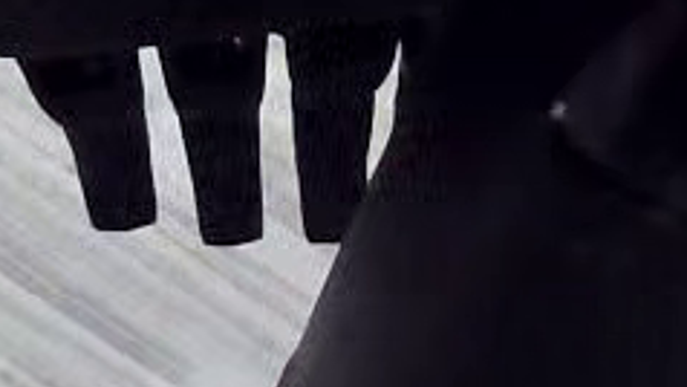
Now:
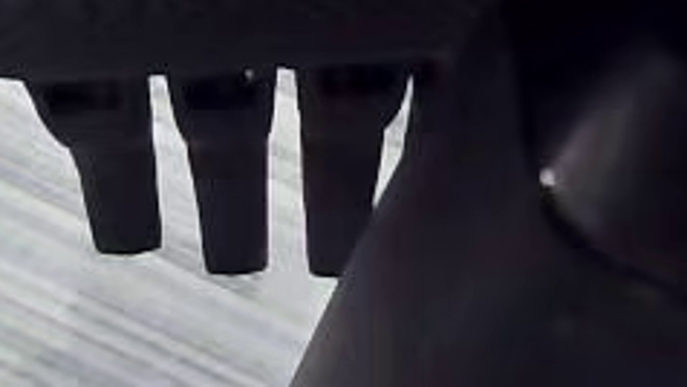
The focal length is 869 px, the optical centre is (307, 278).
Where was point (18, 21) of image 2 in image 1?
on the gripper
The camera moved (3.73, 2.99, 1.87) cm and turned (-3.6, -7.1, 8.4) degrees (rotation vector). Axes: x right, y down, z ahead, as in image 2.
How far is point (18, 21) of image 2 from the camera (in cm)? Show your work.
Match in image 1: it moves with the camera, so can't triangulate
Depth by eye ≈ 7.3 cm
